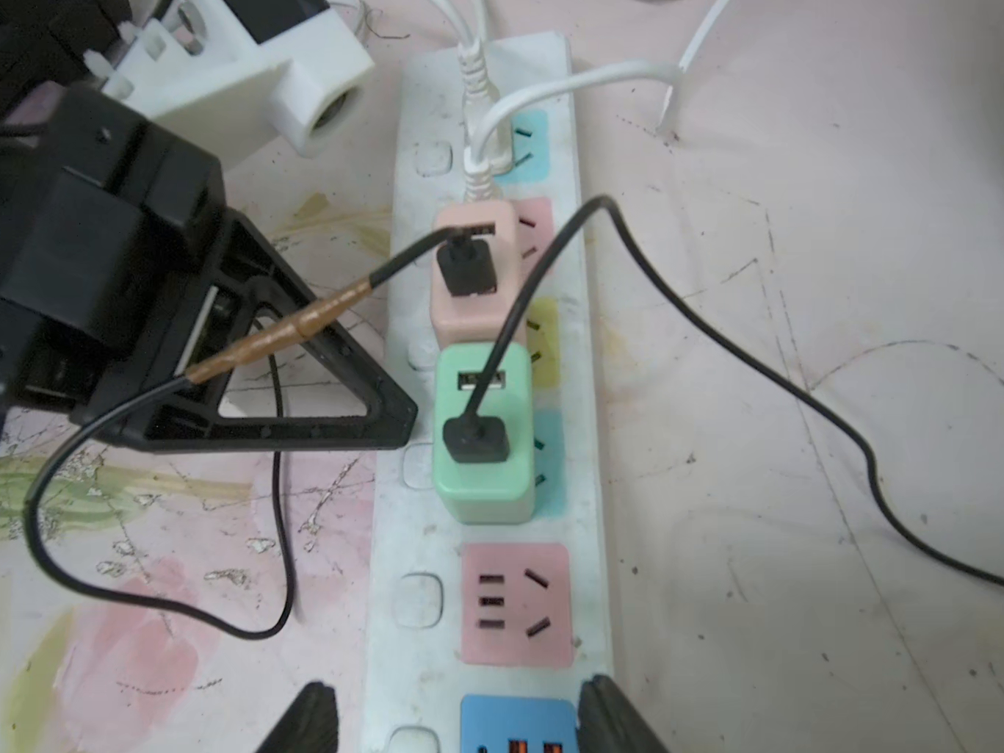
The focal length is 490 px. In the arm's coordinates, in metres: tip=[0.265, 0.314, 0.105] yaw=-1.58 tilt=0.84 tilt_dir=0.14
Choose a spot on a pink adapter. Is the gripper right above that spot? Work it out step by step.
Pink adapter: at (474, 319)
Where the gripper would land: (484, 681)
Gap right in the image ~ 0.002 m
Gap up in the image ~ 0.087 m
Image right, in the arm's axes = (cos(yaw), sin(yaw)) = (cos(-1.58), sin(-1.58)) = (-0.009, -1.000)
Image up, in the arm's axes = (-sin(yaw), cos(yaw)) = (1.000, -0.009)
Move = gap right * image right + gap up * image up = 0.002 * (-0.009, -1.000) + 0.087 * (1.000, -0.009) = (0.087, -0.003) m
Goal = tip + move = (0.265, 0.314) + (0.087, -0.003) = (0.352, 0.311) m
Distance to move = sqrt(0.087**2 + (-0.003)**2) = 0.087 m
Lined up (within 0.02 m)? 0.087 >= 0.02, so no
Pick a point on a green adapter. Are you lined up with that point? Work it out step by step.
Green adapter: at (485, 494)
Where the gripper would land: (484, 681)
Gap right in the image ~ 0.005 m
Gap up in the image ~ 0.043 m
Image right, in the arm's axes = (cos(yaw), sin(yaw)) = (cos(-1.58), sin(-1.58)) = (-0.009, -1.000)
Image up, in the arm's axes = (-sin(yaw), cos(yaw)) = (1.000, -0.009)
Move = gap right * image right + gap up * image up = 0.005 * (-0.009, -1.000) + 0.043 * (1.000, -0.009) = (0.043, -0.005) m
Goal = tip + move = (0.265, 0.314) + (0.043, -0.005) = (0.308, 0.309) m
Distance to move = sqrt(0.043**2 + (-0.005)**2) = 0.043 m
Lined up (within 0.02 m)? 0.043 >= 0.02, so no
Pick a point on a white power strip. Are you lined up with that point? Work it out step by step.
White power strip: at (387, 527)
Where the gripper would land: (484, 681)
Gap right in the image ~ -0.033 m
Gap up in the image ~ 0.044 m
Image right, in the arm's axes = (cos(yaw), sin(yaw)) = (cos(-1.58), sin(-1.58)) = (-0.009, -1.000)
Image up, in the arm's axes = (-sin(yaw), cos(yaw)) = (1.000, -0.009)
Move = gap right * image right + gap up * image up = -0.033 * (-0.009, -1.000) + 0.044 * (1.000, -0.009) = (0.044, 0.033) m
Goal = tip + move = (0.265, 0.314) + (0.044, 0.033) = (0.309, 0.347) m
Distance to move = sqrt(0.044**2 + 0.033**2) = 0.055 m
Lined up (within 0.02 m)? 0.055 >= 0.02, so no
